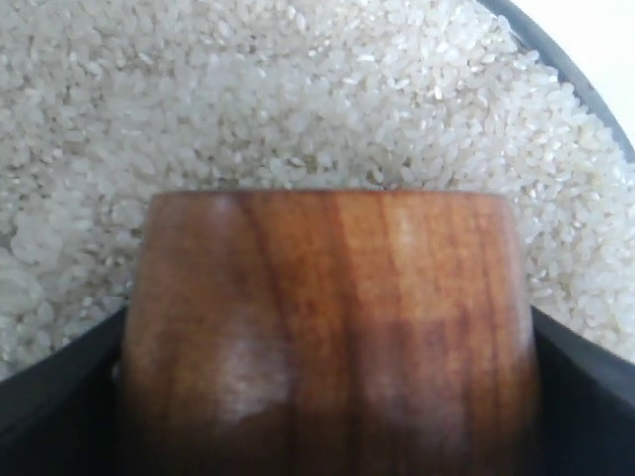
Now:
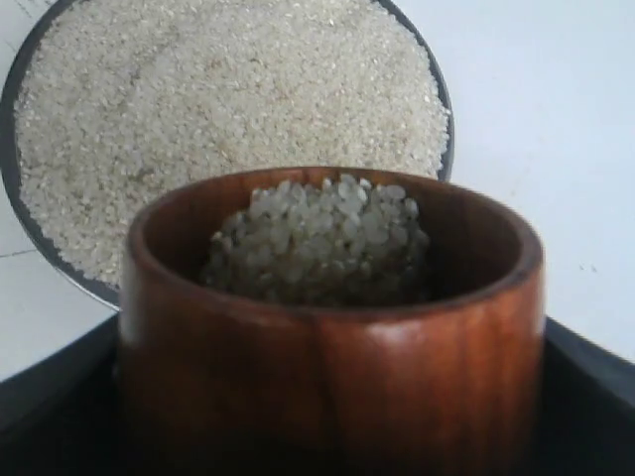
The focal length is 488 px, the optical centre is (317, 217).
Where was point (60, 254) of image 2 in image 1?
out of view
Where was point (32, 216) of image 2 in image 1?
out of view
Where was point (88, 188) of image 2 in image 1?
out of view
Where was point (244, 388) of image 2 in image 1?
moved
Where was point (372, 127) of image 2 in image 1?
hidden
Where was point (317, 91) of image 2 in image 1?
hidden
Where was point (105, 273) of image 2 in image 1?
out of view
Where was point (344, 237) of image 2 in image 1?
out of view
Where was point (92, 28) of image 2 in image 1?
out of view
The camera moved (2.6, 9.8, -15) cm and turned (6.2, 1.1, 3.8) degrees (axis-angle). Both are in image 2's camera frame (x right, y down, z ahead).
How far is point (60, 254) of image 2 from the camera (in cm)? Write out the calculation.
Same point in image 1: out of view, so can't triangulate
Depth ~ 22.6 cm
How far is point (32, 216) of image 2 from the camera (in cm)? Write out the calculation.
Same point in image 1: out of view, so can't triangulate
Depth ~ 23.0 cm
